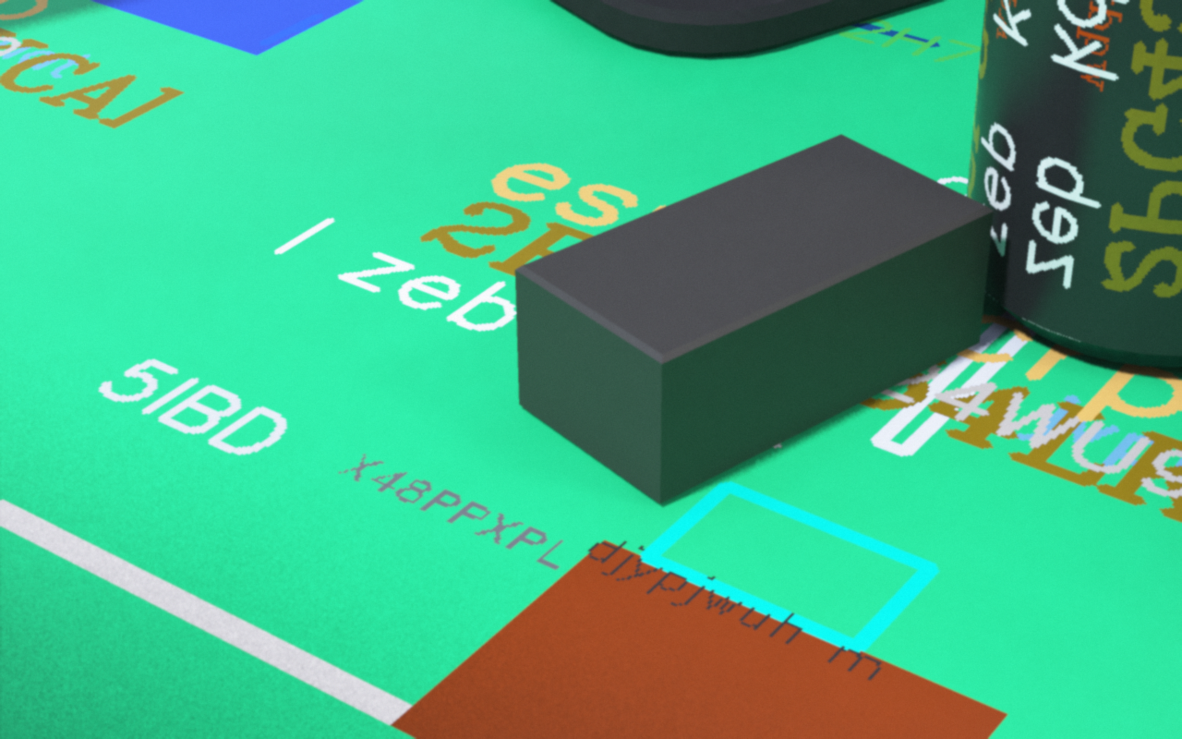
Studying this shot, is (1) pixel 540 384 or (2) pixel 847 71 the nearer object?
(1) pixel 540 384

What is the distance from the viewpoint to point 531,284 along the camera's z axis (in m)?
0.323

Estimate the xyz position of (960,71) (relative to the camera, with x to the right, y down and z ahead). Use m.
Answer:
(0.073, -0.059, 0.437)

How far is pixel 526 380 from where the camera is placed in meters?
0.334

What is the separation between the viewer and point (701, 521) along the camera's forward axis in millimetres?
315

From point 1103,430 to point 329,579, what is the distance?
119 mm

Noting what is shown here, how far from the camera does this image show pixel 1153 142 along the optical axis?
0.321 metres

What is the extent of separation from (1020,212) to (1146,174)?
2.3 centimetres

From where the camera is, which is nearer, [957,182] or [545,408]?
[545,408]

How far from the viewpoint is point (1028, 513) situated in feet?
1.036

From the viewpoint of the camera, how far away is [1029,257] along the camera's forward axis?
34.2 centimetres

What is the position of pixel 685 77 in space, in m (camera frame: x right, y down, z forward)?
(0.019, -0.058, 0.436)

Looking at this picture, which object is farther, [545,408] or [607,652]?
[545,408]

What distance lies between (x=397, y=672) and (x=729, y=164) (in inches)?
5.87

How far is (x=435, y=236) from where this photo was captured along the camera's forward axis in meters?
0.384

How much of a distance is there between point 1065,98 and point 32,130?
0.199 meters

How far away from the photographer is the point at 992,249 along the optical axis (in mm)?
350
